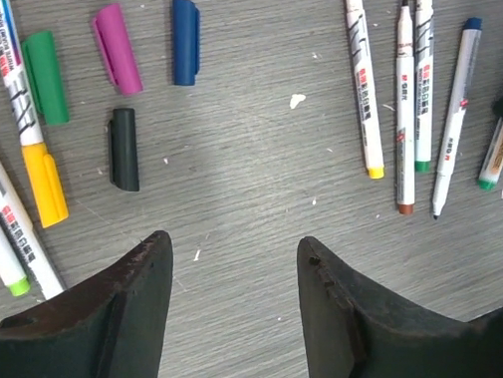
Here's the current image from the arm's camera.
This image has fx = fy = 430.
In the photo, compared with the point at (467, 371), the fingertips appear higher.
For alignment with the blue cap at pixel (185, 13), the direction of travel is left.
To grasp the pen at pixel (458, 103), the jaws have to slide right.
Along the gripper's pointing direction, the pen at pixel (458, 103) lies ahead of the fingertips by 5 inches.
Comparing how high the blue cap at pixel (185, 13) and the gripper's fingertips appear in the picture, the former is higher.
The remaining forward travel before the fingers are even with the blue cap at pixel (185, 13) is 5 inches.
